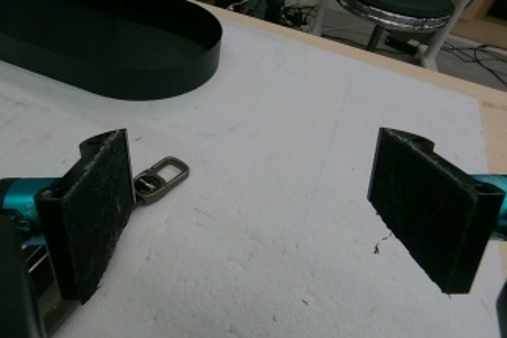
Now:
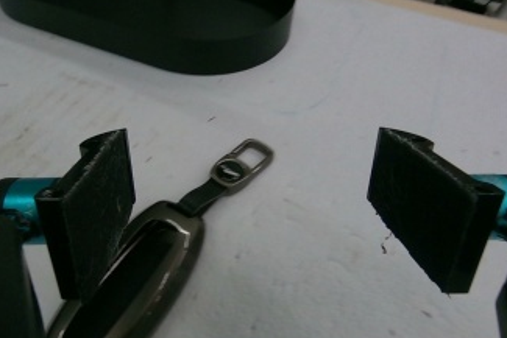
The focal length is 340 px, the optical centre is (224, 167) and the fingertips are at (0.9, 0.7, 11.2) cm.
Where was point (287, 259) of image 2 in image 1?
[192, 260]
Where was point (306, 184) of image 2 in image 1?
[216, 196]
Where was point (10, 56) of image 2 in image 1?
out of view
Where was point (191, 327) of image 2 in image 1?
[98, 319]
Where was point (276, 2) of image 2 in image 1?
[206, 36]
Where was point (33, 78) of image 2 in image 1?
out of view
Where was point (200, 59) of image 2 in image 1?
[134, 86]
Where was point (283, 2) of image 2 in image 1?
[210, 36]
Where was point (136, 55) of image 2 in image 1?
[73, 80]
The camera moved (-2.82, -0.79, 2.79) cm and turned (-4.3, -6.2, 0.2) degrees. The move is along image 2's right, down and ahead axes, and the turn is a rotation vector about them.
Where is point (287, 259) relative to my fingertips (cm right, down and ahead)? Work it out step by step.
In image 1: (192, 260)
Lens distortion: small
With the camera's turn undone = (192, 260) rotated by (4.3, 6.2, -0.2) degrees = (229, 233)
Disparity in x = 229 - 287 = -58 px
Pixels from centre = 229 - 224 = 5 px
Depth = (focal length * move right - pixels from centre * move ahead) / disparity = (340 * (-2.82) - 5 * 2.79) / (-58) = (-958.8 - 13.95) / (-58) = -972.75 / (-58) = 16.8 cm
Right of the camera = (x - centre x) * depth / focal length = (287 - 224) * 16.8 / 340 = 3.1 cm
Down from the camera = (y - centre y) * depth / focal length = (259 - 167) * 16.8 / 340 = 4.5 cm
Offset = (right, down, depth) - fingertips = (3.1, 4.5, 16.8) - (0.9, 0.7, 11.2) = (2.2, 3.8, 5.6) cm
Between the fingers? no
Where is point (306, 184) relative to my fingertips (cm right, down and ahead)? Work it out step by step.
In image 1: (216, 196)
Lens distortion: small
With the camera's turn undone = (216, 196) rotated by (4.3, 6.2, -0.2) degrees = (253, 170)
Disparity in x = 253 - 306 = -53 px
Pixels from centre = 253 - 224 = 29 px
Depth = (focal length * move right - pixels from centre * move ahead) / disparity = (340 * (-2.82) - 29 * 2.79) / (-53) = (-958.8 - 80.91) / (-53) = -1039.71 / (-53) = 19.6 cm
Right of the camera = (x - centre x) * depth / focal length = (306 - 224) * 19.6 / 340 = 4.7 cm
Down from the camera = (y - centre y) * depth / focal length = (184 - 167) * 19.6 / 340 = 1.0 cm
Offset = (right, down, depth) - fingertips = (4.7, 1.0, 19.6) - (0.9, 0.7, 11.2) = (3.8, 0.3, 8.4) cm
Between the fingers? no
